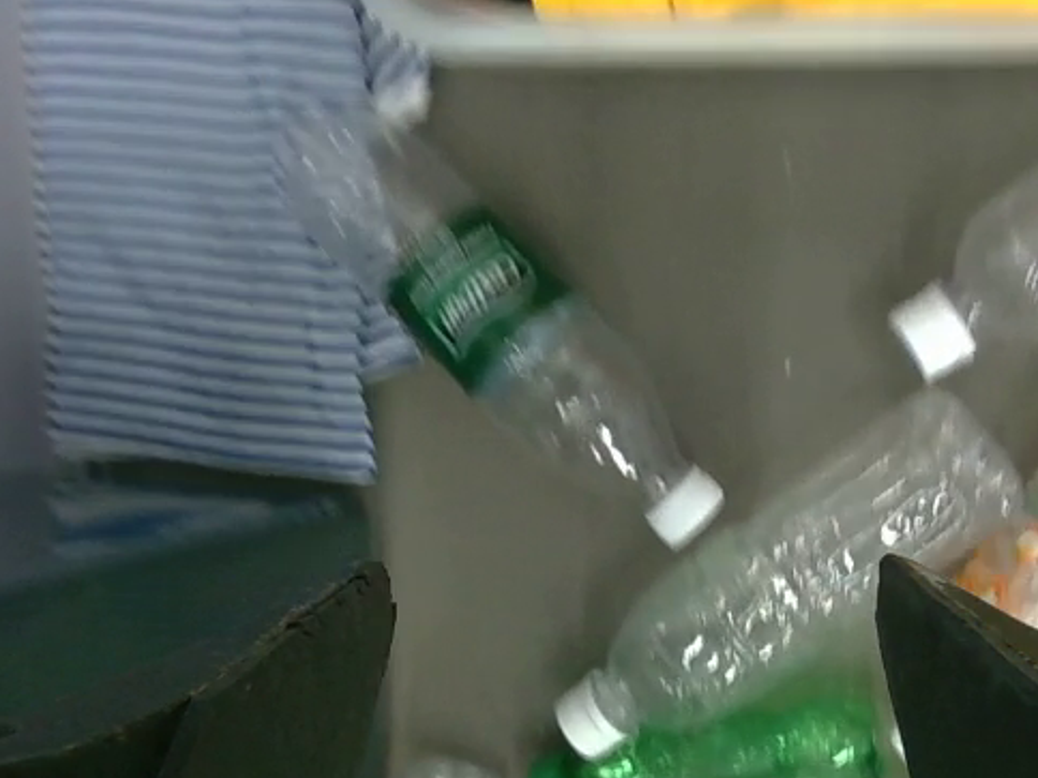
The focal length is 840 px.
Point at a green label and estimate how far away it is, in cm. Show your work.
Position in the image: (468, 288)
Edge pixels: (419, 341), (516, 244)
Apparent span = √((516 - 419)² + (341 - 244)²) = 137 px
Physical span ≈ 5.7 cm
Distance = focal length × physical span / apparent span = 840 × 5.7 / 137 = 34.9 cm
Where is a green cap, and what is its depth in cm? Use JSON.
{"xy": [550, 776], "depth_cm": 37.5}
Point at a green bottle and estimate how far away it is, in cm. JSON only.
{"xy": [777, 772], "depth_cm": 34.0}
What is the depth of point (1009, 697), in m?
0.09
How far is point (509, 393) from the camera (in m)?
0.34
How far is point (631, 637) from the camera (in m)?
0.35
